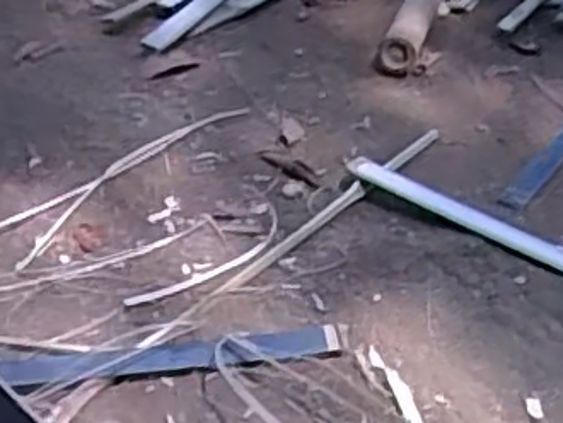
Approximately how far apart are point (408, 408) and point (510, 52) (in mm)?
918

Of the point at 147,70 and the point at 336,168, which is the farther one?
the point at 147,70

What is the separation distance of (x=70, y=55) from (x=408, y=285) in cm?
73.6

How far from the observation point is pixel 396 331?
97.8cm

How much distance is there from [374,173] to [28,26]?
2.244ft

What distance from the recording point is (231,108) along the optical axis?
138.7cm

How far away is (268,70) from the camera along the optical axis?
4.899 ft

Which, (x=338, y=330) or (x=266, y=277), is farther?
(x=266, y=277)

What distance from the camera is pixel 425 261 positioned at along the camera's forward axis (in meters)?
1.078

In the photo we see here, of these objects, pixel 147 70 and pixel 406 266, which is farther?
pixel 147 70

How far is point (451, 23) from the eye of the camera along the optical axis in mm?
1704

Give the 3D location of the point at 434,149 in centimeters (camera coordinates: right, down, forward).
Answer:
(21.1, -8.5, 132.7)

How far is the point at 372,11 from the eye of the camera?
1721 millimetres

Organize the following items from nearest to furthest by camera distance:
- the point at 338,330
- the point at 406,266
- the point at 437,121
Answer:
the point at 338,330 → the point at 406,266 → the point at 437,121

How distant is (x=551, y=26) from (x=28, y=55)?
891mm

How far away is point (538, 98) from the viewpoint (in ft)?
4.946

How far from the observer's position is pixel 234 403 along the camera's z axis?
881 millimetres

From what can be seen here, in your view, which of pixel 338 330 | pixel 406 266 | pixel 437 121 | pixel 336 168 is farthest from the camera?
pixel 437 121

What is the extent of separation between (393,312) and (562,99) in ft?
2.162

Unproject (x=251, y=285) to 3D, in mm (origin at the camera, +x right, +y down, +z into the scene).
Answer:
(-32, 82, 1057)

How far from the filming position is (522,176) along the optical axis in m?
1.266

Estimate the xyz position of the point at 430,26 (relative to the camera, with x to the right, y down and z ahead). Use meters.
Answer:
(0.251, -0.310, 1.630)

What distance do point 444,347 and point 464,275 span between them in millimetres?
119
